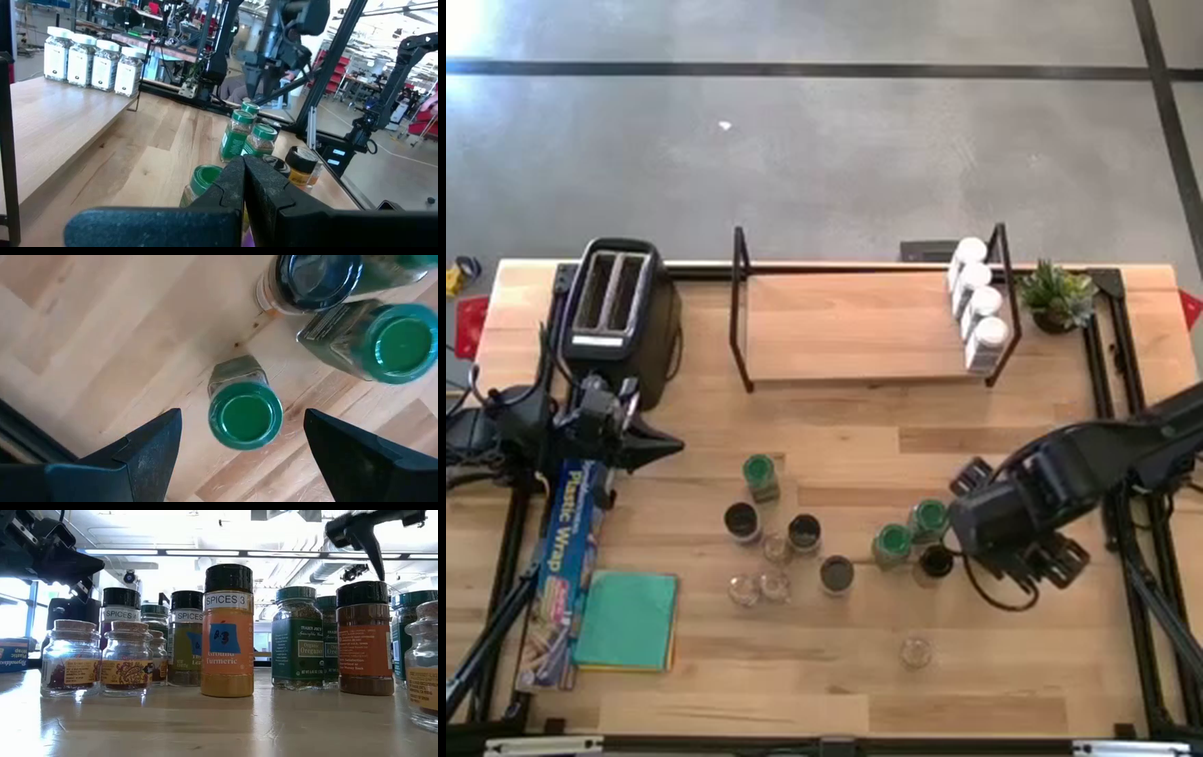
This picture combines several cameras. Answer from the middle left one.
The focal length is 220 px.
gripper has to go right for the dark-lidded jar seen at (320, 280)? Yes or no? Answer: yes
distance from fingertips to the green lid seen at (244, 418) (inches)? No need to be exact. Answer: 1in, roughly.
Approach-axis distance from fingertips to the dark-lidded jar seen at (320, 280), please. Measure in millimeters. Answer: The dark-lidded jar seen at (320, 280): 31mm.
